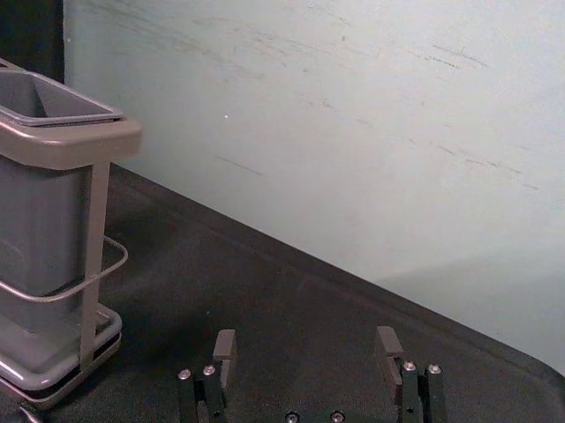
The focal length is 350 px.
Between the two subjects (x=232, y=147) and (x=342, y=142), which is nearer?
(x=342, y=142)

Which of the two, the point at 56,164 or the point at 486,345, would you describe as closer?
the point at 56,164

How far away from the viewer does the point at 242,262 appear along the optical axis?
0.366m

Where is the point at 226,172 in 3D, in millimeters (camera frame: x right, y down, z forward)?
(-122, -88, 765)

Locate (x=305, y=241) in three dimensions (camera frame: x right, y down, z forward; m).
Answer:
(0.052, 0.063, 0.760)

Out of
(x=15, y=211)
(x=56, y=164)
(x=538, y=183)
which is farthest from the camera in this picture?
(x=538, y=183)

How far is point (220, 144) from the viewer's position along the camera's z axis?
74.5 centimetres

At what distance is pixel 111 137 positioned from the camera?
0.152 m

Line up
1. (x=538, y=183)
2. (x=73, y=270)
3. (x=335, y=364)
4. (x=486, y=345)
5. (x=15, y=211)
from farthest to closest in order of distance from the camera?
1. (x=538, y=183)
2. (x=486, y=345)
3. (x=335, y=364)
4. (x=73, y=270)
5. (x=15, y=211)

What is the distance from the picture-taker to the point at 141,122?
2.596 feet

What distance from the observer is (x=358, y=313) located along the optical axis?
1.154ft

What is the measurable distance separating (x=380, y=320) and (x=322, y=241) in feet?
1.301

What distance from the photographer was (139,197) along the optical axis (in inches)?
15.82

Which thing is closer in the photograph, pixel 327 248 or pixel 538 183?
pixel 538 183

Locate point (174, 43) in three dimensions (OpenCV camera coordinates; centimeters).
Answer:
(-21.6, -34.0, 69.4)

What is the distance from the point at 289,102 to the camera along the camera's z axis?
66.2cm

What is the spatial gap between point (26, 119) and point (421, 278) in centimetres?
69.0

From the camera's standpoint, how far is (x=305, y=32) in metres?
0.606

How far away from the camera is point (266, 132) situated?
70.0 centimetres

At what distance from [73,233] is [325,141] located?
0.545 meters

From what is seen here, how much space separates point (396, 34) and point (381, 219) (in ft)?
1.072

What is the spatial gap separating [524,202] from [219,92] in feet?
1.938

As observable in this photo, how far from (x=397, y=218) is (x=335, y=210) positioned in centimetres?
12.1
